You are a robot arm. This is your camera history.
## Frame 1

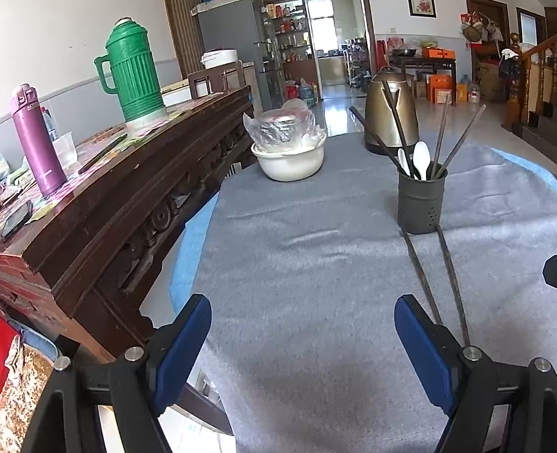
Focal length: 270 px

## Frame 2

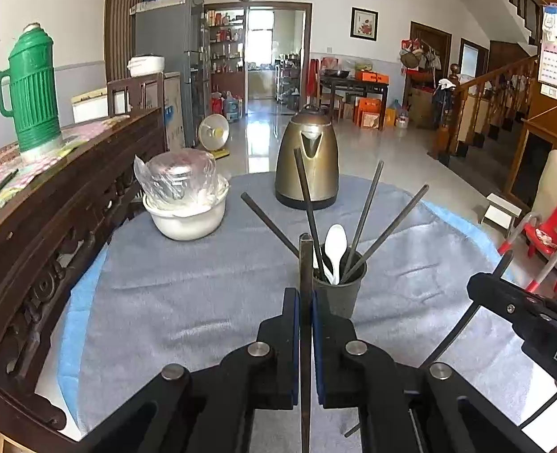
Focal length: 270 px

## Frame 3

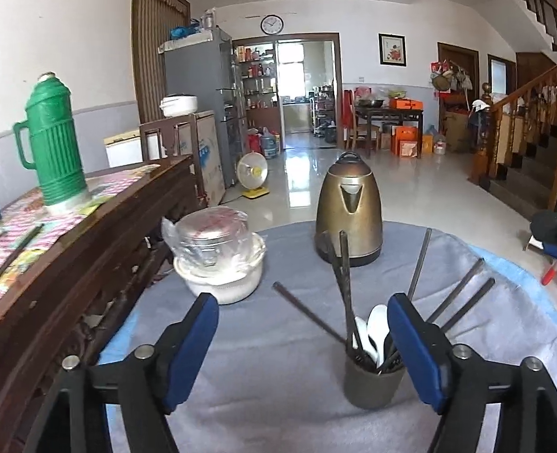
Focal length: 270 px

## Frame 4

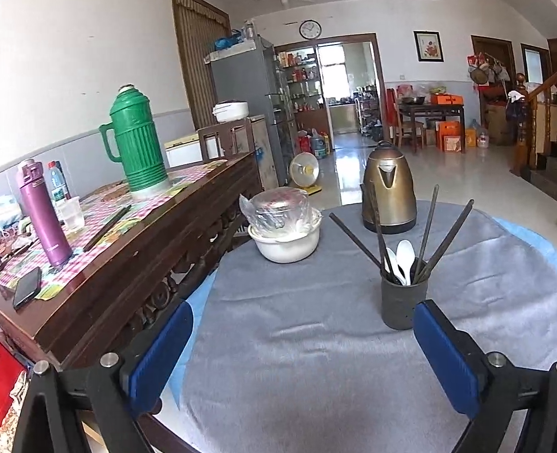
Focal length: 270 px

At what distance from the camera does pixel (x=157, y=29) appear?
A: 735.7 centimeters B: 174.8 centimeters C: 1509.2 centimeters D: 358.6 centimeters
B
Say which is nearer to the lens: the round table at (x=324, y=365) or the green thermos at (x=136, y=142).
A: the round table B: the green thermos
A
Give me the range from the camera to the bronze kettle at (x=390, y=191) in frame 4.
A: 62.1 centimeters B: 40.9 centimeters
A
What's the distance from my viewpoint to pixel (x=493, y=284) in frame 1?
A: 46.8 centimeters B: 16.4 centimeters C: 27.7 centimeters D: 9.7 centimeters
C
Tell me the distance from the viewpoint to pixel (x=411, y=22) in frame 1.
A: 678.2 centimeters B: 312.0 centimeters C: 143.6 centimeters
B
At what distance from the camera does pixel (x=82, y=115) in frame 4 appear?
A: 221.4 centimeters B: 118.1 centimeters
B
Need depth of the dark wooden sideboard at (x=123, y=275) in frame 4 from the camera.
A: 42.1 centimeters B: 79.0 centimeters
A
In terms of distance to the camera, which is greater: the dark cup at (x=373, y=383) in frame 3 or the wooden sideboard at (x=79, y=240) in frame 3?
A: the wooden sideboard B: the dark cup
A
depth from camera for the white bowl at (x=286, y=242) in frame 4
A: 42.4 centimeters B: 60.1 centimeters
B
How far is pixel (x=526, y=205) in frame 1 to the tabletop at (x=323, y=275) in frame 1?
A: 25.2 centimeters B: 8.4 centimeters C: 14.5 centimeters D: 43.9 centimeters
D
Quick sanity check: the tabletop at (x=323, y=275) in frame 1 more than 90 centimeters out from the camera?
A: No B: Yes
A
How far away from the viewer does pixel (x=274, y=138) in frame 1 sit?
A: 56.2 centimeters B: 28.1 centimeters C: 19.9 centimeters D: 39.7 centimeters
A
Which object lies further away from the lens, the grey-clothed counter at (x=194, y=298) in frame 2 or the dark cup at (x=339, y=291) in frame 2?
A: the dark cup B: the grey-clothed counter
B
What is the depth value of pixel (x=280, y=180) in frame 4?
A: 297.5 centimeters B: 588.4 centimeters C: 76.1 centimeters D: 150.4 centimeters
A
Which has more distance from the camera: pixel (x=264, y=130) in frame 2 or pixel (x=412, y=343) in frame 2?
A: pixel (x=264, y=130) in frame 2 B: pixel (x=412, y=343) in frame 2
A
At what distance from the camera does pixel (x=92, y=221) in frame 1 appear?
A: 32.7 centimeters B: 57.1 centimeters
A
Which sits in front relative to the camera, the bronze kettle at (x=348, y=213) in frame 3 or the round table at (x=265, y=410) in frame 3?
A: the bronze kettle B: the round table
B
